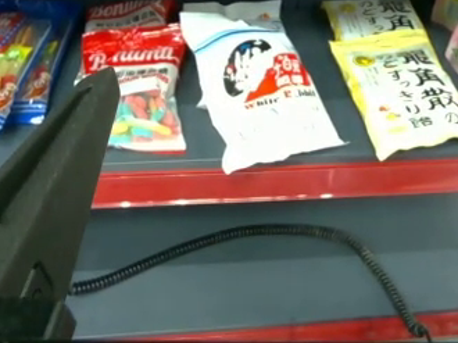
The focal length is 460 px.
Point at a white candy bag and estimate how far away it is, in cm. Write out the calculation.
Pixel: (271, 120)
Opposite edges: (204, 95), (302, 66)
Size in pixels = sqrt((302 - 204)^2 + (95 - 66)^2) = 102 px
Actual size ≈ 11.0 cm
Distance from the camera = focal length * actual size / size in pixels = 460 * 11.0 / 102 = 49.6 cm
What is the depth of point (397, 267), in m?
0.763
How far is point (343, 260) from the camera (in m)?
0.772
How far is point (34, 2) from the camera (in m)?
0.597
